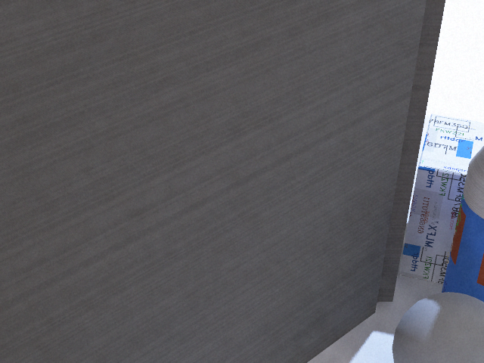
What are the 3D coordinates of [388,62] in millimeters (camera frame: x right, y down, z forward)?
(65, -53, 425)

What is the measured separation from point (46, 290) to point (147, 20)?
98mm

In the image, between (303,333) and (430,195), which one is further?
(430,195)

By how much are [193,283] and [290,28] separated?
10.9cm

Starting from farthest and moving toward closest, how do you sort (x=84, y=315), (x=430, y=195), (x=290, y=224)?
(x=430, y=195), (x=290, y=224), (x=84, y=315)

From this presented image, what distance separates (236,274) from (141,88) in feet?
0.39

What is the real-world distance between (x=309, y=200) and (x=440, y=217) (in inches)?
5.09

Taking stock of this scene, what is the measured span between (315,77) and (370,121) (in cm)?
5.7

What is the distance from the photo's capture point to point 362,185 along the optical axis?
456 mm

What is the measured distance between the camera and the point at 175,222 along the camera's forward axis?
0.36 metres

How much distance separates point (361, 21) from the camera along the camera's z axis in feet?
1.30

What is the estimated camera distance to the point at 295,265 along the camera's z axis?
0.44 m

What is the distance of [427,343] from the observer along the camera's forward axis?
441 millimetres

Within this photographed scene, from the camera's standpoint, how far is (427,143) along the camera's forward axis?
1.756 ft

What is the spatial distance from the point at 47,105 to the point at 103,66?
0.02 metres

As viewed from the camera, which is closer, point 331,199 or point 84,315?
point 84,315

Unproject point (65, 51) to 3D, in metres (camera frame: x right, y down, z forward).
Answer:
(-0.053, -0.039, 0.286)

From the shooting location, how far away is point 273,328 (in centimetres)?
45.1

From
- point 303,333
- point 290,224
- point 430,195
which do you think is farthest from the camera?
point 430,195

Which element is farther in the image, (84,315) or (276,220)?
(276,220)

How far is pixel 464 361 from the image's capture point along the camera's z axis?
0.43 m

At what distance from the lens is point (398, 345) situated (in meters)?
0.46

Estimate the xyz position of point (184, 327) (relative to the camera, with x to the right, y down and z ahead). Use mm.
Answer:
(-24, 61, 396)
